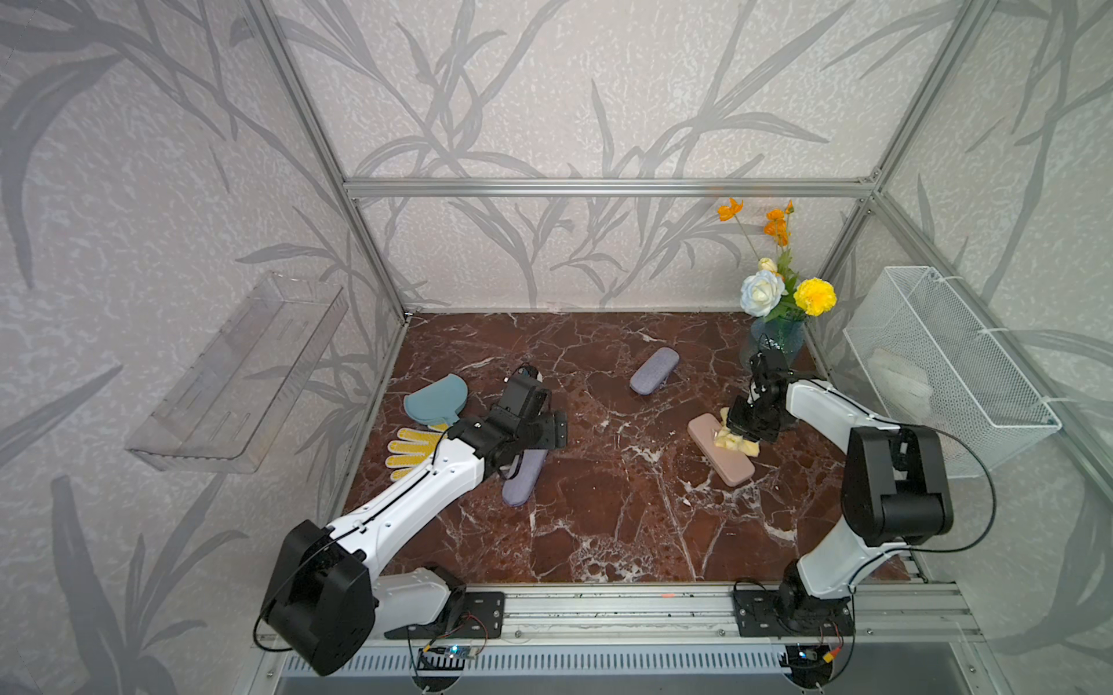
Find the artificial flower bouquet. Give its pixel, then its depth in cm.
(804, 299), 84.1 cm
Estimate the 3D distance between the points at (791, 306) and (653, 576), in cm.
58.7
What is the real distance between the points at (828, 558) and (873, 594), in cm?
32.1
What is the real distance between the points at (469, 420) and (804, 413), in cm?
49.6
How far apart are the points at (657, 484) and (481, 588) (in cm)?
39.9
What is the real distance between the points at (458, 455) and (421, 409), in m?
0.529
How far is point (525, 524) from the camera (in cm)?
85.4
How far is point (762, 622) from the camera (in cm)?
73.9
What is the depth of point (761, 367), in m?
0.793
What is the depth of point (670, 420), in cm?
101.4
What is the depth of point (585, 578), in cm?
79.3
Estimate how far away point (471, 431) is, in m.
0.585
